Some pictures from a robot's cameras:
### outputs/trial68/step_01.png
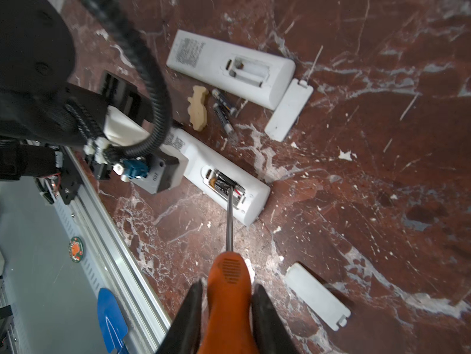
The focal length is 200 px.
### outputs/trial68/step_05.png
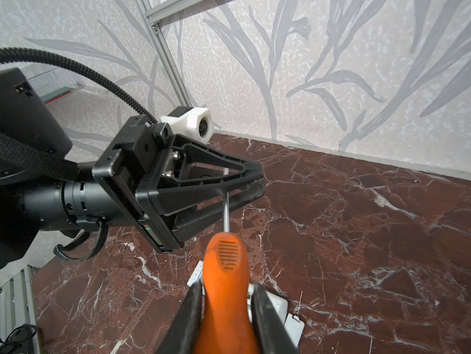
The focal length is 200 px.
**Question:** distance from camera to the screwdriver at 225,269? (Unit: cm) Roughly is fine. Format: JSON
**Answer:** {"answer_cm": 8}

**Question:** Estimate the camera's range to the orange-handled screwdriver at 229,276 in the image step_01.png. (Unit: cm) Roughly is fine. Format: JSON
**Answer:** {"answer_cm": 8}

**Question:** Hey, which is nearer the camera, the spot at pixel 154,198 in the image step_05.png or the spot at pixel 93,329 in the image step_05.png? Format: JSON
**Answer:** {"answer": "spot at pixel 154,198 in the image step_05.png"}

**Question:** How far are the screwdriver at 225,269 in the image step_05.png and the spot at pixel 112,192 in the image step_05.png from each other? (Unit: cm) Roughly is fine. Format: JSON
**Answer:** {"answer_cm": 9}

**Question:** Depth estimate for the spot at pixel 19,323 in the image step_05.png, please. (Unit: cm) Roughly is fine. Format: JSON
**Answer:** {"answer_cm": 43}

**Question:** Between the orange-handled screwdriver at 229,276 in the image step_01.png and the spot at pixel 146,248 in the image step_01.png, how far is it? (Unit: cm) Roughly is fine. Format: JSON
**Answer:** {"answer_cm": 28}

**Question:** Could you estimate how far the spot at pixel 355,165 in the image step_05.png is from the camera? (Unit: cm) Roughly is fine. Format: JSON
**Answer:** {"answer_cm": 48}

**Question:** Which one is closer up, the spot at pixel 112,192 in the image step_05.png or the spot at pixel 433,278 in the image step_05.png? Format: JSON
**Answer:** {"answer": "spot at pixel 112,192 in the image step_05.png"}

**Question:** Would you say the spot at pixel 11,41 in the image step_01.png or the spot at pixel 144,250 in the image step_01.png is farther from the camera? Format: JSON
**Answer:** {"answer": "spot at pixel 144,250 in the image step_01.png"}

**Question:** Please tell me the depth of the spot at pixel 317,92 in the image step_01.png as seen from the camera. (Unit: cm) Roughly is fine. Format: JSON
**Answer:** {"answer_cm": 22}

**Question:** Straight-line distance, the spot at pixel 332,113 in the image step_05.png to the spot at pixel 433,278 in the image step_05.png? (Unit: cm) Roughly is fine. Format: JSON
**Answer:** {"answer_cm": 35}

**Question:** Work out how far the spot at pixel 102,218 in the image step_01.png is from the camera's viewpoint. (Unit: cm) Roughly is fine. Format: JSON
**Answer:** {"answer_cm": 37}

